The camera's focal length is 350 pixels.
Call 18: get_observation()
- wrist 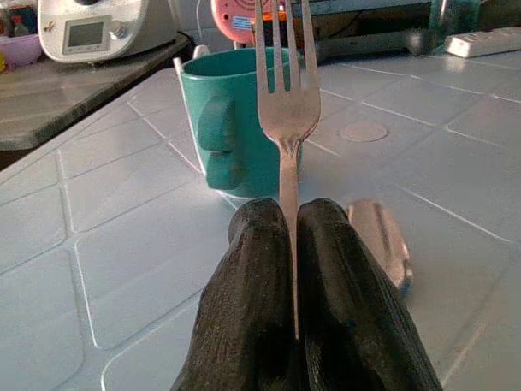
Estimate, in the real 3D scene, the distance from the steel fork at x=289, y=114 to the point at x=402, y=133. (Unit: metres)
0.223 m
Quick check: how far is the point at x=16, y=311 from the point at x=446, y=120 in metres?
0.366 m
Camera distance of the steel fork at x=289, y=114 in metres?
0.128 m
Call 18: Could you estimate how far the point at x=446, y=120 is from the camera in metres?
0.328 m
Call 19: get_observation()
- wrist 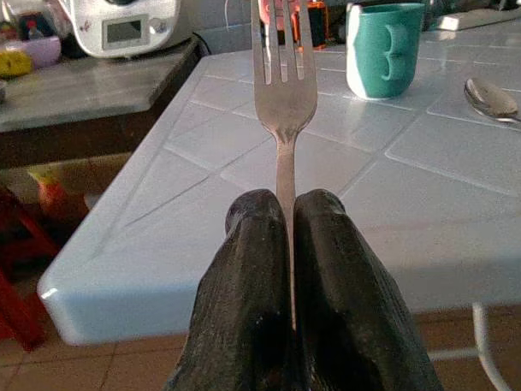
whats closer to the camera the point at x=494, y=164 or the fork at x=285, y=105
the fork at x=285, y=105
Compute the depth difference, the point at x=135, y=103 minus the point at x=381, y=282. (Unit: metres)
0.478 m
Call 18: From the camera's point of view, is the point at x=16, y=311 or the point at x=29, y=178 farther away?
the point at x=29, y=178
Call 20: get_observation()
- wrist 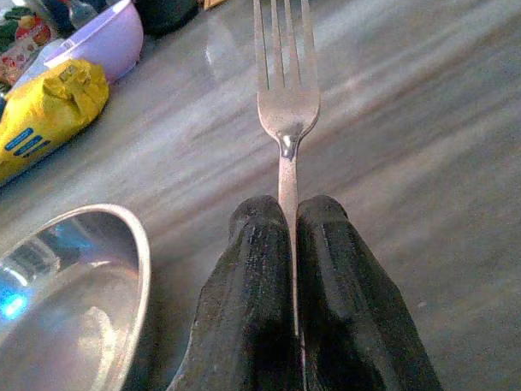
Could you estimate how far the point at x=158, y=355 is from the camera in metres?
0.137 m
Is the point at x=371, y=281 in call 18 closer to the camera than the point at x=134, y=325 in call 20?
yep
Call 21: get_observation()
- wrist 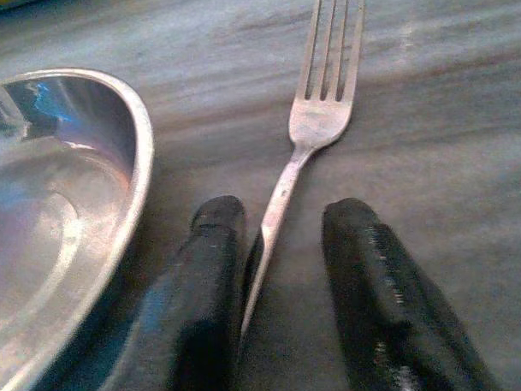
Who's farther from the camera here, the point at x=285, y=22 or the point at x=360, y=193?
the point at x=285, y=22
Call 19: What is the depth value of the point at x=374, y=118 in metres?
0.351 m
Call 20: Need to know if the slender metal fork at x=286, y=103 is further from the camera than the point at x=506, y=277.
yep
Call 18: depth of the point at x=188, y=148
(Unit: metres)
0.346 m
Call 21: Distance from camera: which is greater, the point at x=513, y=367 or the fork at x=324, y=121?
the fork at x=324, y=121
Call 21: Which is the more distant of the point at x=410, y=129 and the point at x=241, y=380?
the point at x=410, y=129
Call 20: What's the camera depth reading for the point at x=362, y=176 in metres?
0.143 m
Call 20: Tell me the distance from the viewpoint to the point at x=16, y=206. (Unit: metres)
0.333 m
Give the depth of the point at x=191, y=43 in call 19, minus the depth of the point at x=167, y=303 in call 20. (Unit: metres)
0.798 m
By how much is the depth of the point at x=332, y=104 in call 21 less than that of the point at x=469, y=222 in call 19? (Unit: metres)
0.075 m
